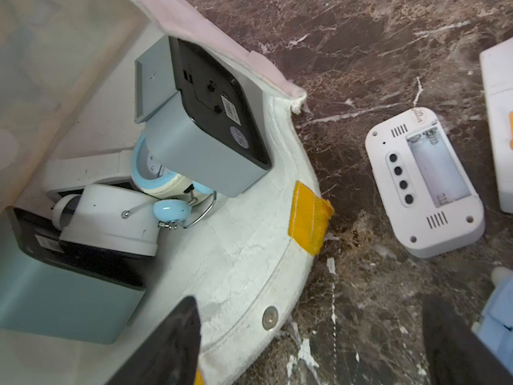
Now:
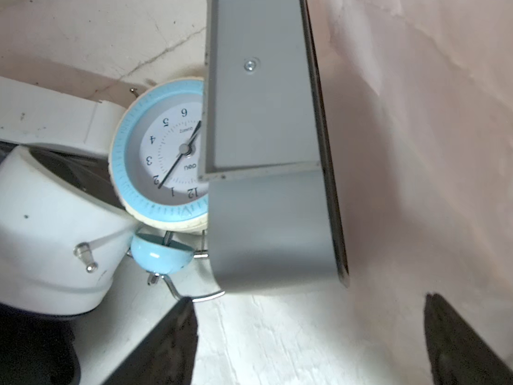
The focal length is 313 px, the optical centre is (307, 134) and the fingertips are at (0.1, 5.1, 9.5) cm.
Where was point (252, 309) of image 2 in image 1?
[228, 216]
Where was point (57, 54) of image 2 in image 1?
[100, 145]
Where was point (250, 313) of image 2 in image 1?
[227, 219]
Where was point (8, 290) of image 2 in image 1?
[96, 240]
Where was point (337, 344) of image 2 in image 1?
[270, 204]
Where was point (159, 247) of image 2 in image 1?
[165, 202]
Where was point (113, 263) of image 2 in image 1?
[149, 226]
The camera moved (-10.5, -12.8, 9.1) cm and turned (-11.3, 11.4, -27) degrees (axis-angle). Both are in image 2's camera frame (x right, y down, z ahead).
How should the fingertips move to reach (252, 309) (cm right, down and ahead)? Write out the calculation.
In image 1: (228, 216)
Lens distortion: small
Corrected for the turn = (228, 216) rotated by (11.3, -11.4, 27) degrees = (145, 96)
Shift in y = 96 - 309 = -213 px
Pixels from centre = 96 - 134 = -38 px
Depth = (focal length × move down - pixels from centre × move ahead) / shift = (313 × (-12.8) - (-38) × 9.1) / (-213) = (-4006.4 - (-345.8)) / (-213) = -3660.6 / (-213) = 17.2 cm
Right of the camera ≈ -3.0 cm
Down from the camera ≈ 9.0 cm
From the fingertips = (right, down, depth) - fingertips = (-3.0, 9.0, 17.2) - (0.1, 5.1, 9.5) = (-3.1, 3.9, 7.7) cm
Between the fingers? no
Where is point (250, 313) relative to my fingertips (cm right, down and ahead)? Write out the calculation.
In image 1: (227, 219)
Lens distortion: small
Corrected for the turn = (227, 219) rotated by (11.3, -11.4, 27) degrees = (143, 99)
Shift in y = 99 - 313 = -214 px
Pixels from centre = 99 - 134 = -35 px
Depth = (focal length × move down - pixels from centre × move ahead) / shift = (313 × (-12.8) - (-35) × 9.1) / (-214) = (-4006.4 - (-318.5)) / (-214) = -3687.9 / (-214) = 17.2 cm
Right of the camera ≈ -3.1 cm
Down from the camera ≈ 9.1 cm
From the fingertips = (right, down, depth) - fingertips = (-3.1, 9.1, 17.2) - (0.1, 5.1, 9.5) = (-3.2, 4.0, 7.7) cm
Between the fingers? no
